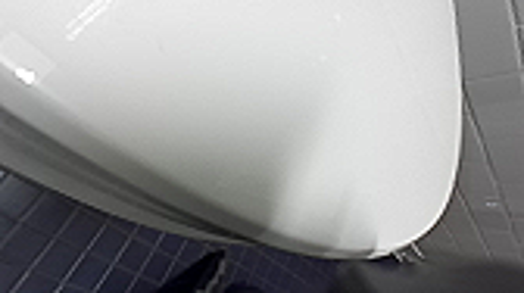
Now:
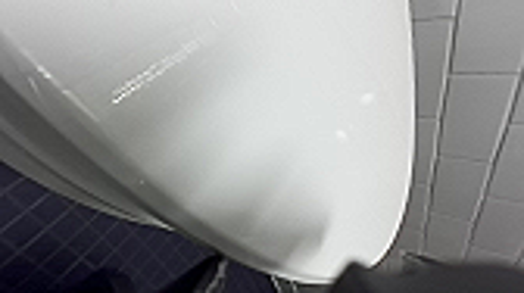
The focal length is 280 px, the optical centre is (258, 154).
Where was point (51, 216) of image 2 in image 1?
[175, 247]
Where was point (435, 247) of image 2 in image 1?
out of view
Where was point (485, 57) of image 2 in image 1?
out of view
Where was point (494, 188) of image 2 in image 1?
out of view
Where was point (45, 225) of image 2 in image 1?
[173, 257]
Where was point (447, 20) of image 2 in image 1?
out of view
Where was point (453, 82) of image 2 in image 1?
out of view
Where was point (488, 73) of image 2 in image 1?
out of view
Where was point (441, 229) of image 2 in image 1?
out of view
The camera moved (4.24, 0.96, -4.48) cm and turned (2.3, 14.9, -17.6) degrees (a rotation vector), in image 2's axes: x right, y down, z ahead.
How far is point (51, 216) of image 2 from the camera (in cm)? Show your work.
Match in image 1: (175, 247)
Lens distortion: small
With the camera's turn undone = (175, 247) rotated by (-2.3, -14.9, 17.6) degrees = (55, 227)
Disparity in y = 227 − 216 = 11 px
Pixels from centre = 227 − 154 = 73 px
Depth = (focal length × move down − pixels from centre × move ahead) ÷ disparity = (280 × 0.96 − 73 × (-4.48)) ÷ 11 = (268.8 − (-327.04)) ÷ 11 = 595.84 ÷ 11 = 54.2 cm
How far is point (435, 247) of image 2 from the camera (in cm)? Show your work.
Match in image 1: out of view, so can't triangulate
Depth ≈ 67.1 cm
